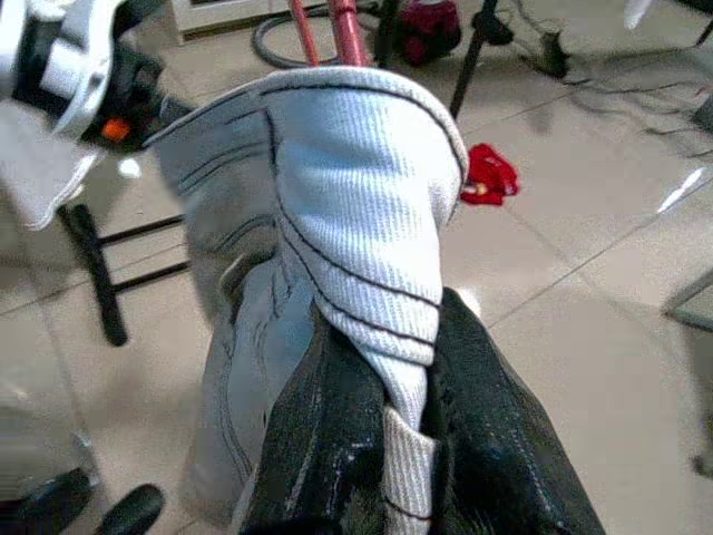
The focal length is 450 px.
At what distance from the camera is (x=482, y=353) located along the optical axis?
6.7cm

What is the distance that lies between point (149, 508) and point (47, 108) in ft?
2.386

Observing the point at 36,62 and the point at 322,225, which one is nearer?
the point at 322,225

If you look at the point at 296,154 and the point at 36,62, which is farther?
the point at 36,62

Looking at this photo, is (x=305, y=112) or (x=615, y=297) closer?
(x=305, y=112)

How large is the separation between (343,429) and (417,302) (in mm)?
21

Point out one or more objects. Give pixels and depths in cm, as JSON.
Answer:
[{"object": "cloth", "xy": [368, 213], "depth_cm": 6.7}]

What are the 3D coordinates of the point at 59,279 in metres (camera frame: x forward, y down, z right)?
(1.030, 0.034, -0.684)

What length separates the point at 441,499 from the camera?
6.1cm

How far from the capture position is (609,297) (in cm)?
109.3

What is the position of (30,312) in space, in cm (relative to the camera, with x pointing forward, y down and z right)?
(97.4, 10.5, -71.0)

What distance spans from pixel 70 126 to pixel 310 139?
0.851ft

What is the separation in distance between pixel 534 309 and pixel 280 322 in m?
1.043

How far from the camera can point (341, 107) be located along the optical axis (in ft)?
0.227

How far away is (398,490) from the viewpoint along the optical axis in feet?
0.203

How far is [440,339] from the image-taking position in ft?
0.230

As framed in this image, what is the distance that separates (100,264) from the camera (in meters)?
1.022

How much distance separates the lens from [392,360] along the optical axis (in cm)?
6.4
